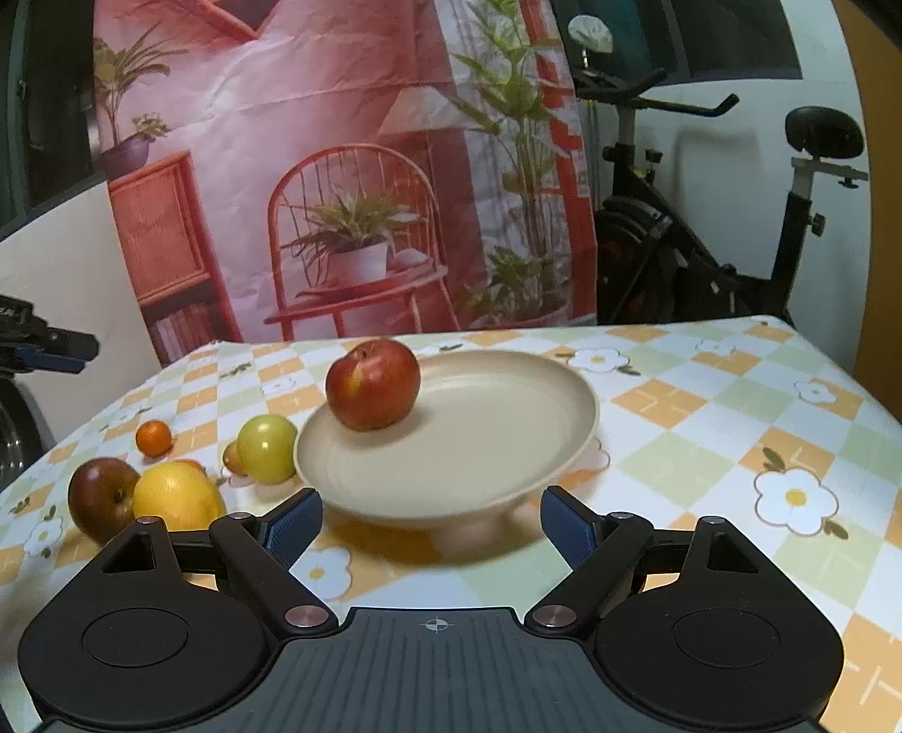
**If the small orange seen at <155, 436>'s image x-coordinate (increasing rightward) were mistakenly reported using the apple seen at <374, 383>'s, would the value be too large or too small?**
Too large.

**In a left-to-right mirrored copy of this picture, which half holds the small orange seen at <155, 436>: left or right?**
Right.

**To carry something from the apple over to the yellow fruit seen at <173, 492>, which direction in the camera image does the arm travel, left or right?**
Left.

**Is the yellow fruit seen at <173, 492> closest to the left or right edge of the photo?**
Left.

